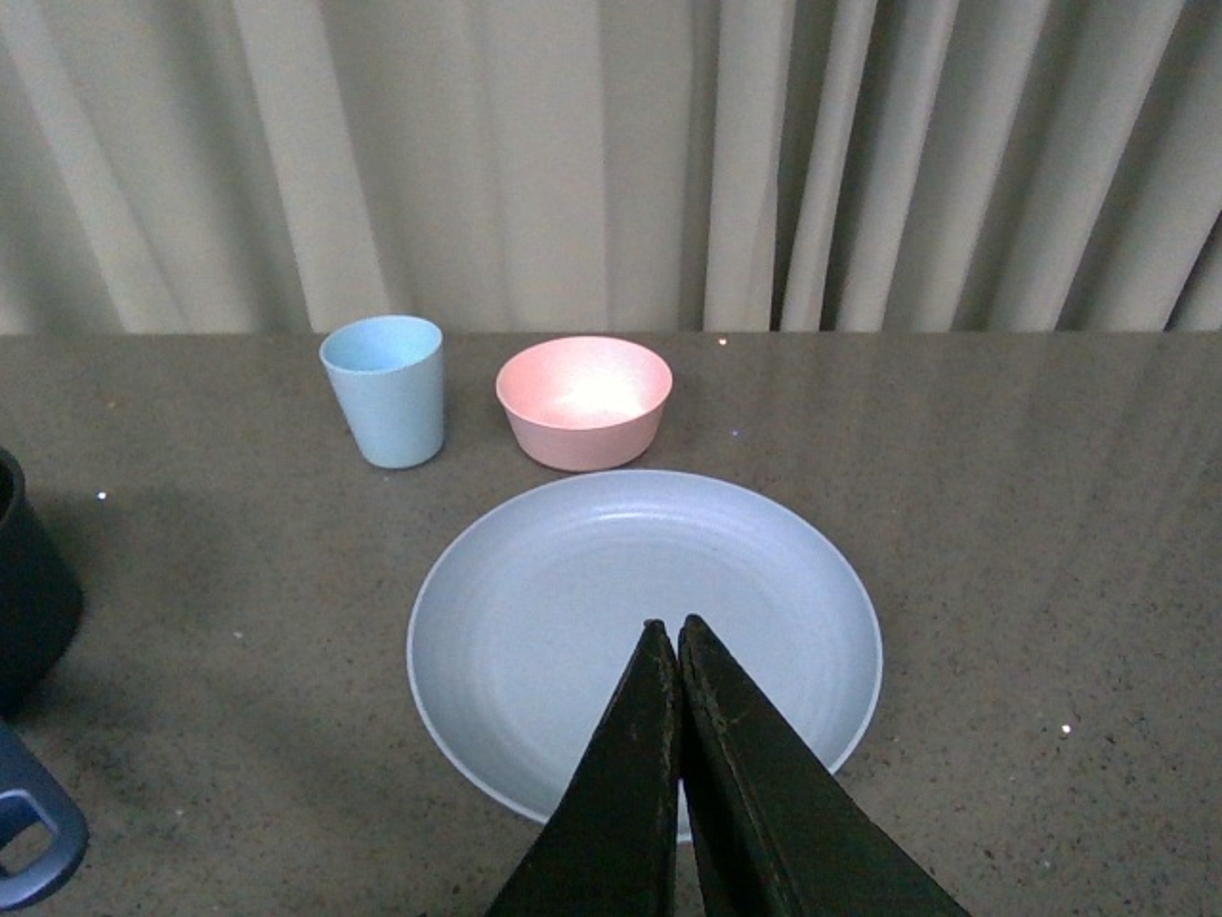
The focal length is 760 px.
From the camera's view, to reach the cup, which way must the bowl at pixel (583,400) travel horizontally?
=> left
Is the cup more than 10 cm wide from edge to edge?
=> Nope.
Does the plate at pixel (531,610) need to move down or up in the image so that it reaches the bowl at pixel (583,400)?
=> up
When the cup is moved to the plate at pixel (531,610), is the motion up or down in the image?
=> down
